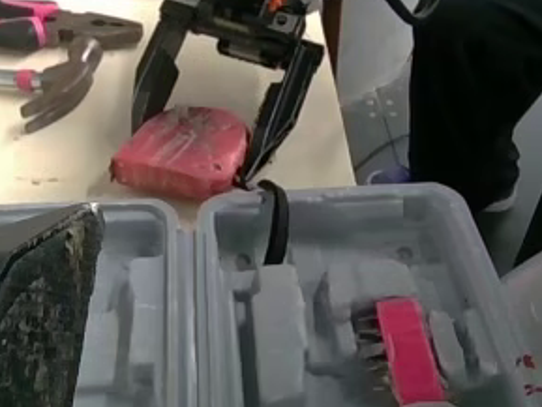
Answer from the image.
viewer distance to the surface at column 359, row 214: 12.7 inches
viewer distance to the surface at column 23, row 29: 16.9 inches
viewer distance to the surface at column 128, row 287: 11.2 inches
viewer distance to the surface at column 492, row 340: 10.7 inches
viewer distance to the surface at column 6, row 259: 2.9 inches
